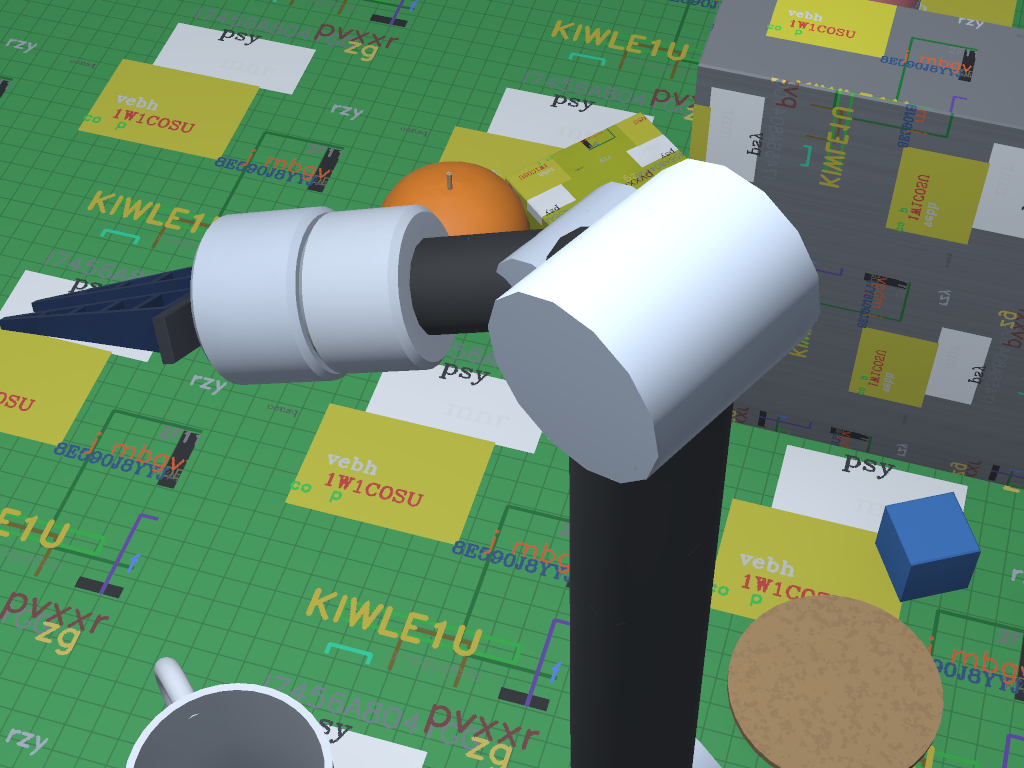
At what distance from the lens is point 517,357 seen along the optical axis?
0.409 meters

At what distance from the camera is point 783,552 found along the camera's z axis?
0.827 m

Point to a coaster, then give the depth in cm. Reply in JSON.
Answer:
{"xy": [834, 687], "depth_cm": 77.9}

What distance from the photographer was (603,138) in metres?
0.953

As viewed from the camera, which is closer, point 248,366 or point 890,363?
point 248,366

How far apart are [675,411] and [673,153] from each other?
1.891 feet

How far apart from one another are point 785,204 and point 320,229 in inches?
7.66

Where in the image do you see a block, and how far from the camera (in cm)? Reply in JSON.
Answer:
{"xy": [927, 546], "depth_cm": 78.9}

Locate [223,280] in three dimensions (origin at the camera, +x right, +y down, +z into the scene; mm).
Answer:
(-117, -42, 724)

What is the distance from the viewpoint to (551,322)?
387mm

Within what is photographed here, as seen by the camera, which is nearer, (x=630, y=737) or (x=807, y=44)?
(x=630, y=737)

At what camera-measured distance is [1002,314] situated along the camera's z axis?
29.87 inches

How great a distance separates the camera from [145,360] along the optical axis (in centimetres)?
90.1

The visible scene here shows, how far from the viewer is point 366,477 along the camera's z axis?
0.855 m

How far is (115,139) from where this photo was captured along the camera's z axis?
3.276 ft

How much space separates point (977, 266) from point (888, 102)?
0.307 feet

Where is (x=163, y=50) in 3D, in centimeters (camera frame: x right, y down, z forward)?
(-20.4, -19.6, 104.4)

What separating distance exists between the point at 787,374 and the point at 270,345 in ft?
0.826

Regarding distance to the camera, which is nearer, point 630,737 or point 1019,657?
point 630,737
